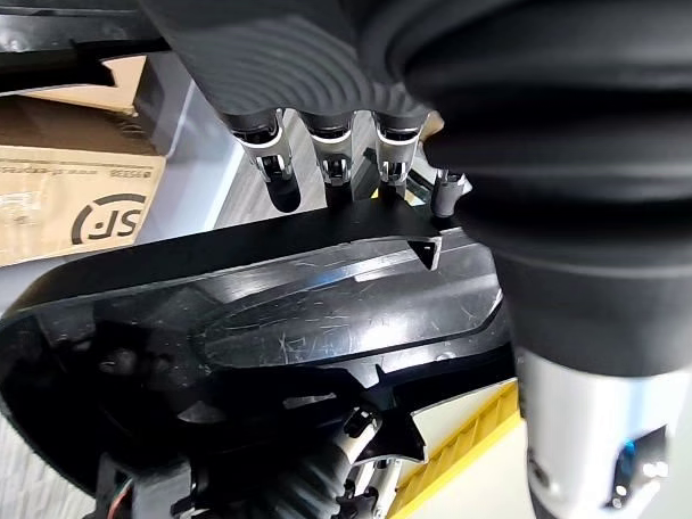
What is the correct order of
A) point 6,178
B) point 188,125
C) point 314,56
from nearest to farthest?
1. point 314,56
2. point 6,178
3. point 188,125

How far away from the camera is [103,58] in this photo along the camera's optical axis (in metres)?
0.395

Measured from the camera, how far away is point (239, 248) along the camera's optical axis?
0.140m

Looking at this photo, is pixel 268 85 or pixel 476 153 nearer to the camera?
pixel 476 153

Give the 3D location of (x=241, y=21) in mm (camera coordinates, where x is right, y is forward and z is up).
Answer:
(-19, 68, 42)

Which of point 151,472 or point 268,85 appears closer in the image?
point 268,85

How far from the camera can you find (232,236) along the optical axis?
0.146 m

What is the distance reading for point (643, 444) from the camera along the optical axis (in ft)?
0.199

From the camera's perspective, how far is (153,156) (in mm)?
473

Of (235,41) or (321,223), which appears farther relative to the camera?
(321,223)

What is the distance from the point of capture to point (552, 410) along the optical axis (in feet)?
0.217

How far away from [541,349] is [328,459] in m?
0.148

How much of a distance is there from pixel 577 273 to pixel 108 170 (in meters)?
0.514

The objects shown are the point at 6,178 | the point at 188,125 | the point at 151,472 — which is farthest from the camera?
the point at 188,125

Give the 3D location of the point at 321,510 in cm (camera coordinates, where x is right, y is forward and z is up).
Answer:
(-1.2, 16.1, -11.8)

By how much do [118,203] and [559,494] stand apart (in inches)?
21.46

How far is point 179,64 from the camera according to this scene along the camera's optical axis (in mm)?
473

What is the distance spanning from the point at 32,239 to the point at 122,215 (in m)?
0.099

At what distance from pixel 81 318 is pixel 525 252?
0.187 meters

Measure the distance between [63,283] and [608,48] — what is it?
16.6cm

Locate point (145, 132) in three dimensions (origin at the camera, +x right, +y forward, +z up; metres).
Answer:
(-0.267, 0.498, 0.167)

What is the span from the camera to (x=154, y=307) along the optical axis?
7.00 inches

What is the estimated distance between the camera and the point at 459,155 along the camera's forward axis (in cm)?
6.2
